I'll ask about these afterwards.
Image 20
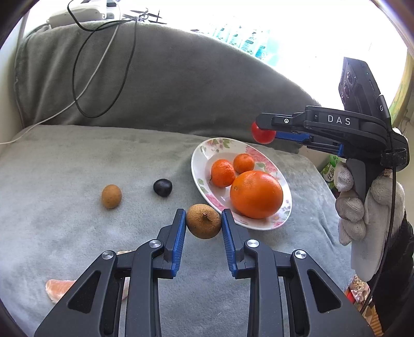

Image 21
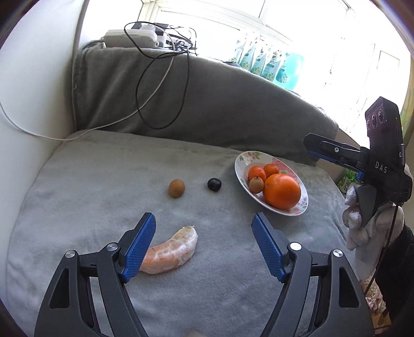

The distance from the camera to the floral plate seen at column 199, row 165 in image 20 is 8.9 inches.
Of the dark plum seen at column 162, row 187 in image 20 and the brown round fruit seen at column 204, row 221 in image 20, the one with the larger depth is the dark plum.
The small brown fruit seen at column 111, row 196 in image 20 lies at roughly 6.1 inches from the camera.
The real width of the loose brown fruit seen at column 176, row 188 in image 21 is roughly 1.0 inches.
